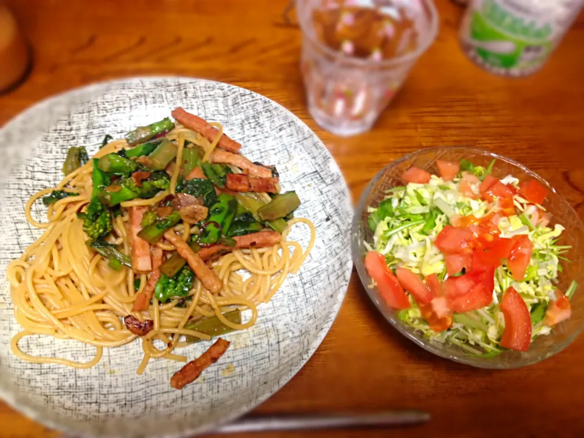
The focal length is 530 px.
What's the distance between the pasta served on plate at pixel (156, 244) and the shredded cabbage at pixel (426, 259)? Reply in plain English.
Between the pasta served on plate at pixel (156, 244) and the shredded cabbage at pixel (426, 259), the distance is 17.6 cm.

What's the camera's distance to the spaghetti pasta at pixel (112, 291)? Reply in plain English.
The distance from the camera to the spaghetti pasta at pixel (112, 291) comes out to 35.4 cm.

In this photo, does the pasta served on plate at pixel (156, 244) lie less than 20 cm from the point the shot was taken from?
No

Quick one: depth of the point at (229, 52)? Reply in plain English.
The point at (229, 52) sits 40.6 cm from the camera.

closer to camera: the diced tomato piece at pixel (515, 322) or the chopped bacon piece at pixel (244, 243)? Reply in plain English.
Looking at the diced tomato piece at pixel (515, 322) and the chopped bacon piece at pixel (244, 243), the camera sits closer to the diced tomato piece.

